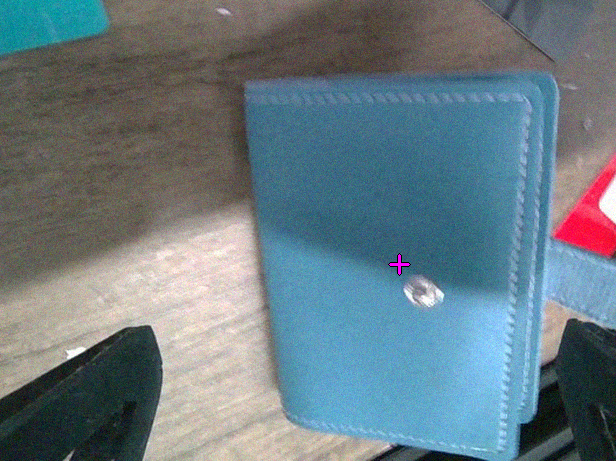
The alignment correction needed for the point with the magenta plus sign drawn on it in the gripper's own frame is 1 centimeter right and 0 centimeters up.
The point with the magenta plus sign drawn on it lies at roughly 12 centimeters from the camera.
